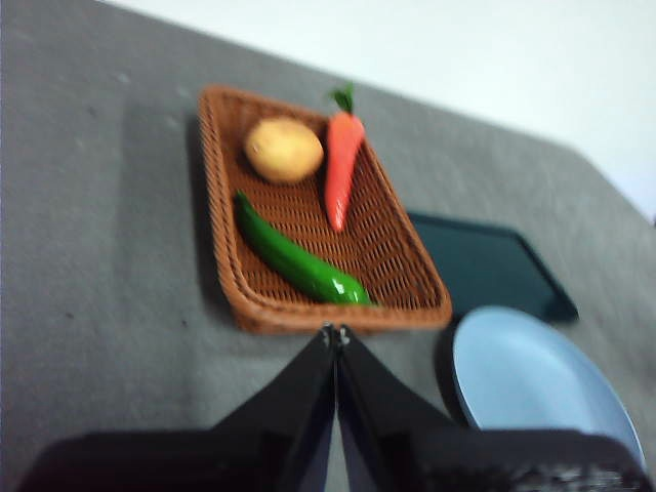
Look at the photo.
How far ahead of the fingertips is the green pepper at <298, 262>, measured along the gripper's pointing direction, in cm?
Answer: 23.3 cm.
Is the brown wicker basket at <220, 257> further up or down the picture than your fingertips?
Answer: Up.
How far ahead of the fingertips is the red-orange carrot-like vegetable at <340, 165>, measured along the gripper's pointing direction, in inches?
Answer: 14.7 in.
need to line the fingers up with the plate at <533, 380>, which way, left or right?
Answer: Right.
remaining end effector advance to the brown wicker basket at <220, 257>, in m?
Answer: 0.177 m.
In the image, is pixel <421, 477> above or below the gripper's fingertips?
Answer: Below.
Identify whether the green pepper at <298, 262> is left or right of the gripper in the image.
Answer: Left.
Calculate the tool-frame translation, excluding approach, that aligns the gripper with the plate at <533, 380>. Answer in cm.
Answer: Right: 19.5 cm, down: 21.4 cm.
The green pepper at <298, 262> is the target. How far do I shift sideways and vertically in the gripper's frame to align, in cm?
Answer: Left: 3.0 cm, down: 7.2 cm.
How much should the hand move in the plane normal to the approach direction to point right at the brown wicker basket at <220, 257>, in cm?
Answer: Left: 7.7 cm, down: 4.5 cm.
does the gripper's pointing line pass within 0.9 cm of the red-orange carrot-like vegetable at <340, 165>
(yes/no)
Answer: No.
